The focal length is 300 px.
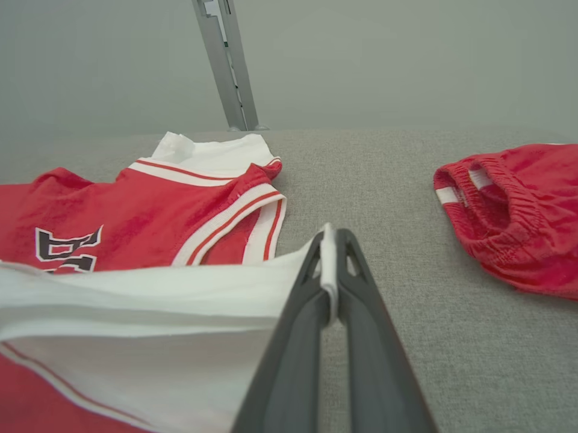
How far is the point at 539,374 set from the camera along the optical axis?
0.455 ft

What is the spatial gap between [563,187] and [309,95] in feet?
1.864

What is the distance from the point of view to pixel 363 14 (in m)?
0.543

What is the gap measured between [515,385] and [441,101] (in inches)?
24.73

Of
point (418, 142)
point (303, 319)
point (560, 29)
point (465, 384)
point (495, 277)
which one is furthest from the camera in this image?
point (560, 29)

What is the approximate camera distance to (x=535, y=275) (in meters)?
0.159

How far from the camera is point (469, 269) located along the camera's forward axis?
0.188 m

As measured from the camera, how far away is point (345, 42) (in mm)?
579

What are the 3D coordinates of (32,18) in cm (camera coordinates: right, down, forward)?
(-52.2, -40.4, 62.6)

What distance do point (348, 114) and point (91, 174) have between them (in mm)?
515

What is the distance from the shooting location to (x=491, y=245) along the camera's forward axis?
157mm

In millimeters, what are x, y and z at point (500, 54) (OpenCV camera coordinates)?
(424, -328, 538)

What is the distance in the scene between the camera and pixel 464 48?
544 mm

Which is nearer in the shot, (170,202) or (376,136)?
(170,202)

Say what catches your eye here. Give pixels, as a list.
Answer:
- white cloth (329, 265)

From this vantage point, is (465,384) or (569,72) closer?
(465,384)

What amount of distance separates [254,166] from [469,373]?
0.661 ft

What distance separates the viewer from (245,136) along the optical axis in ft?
1.331
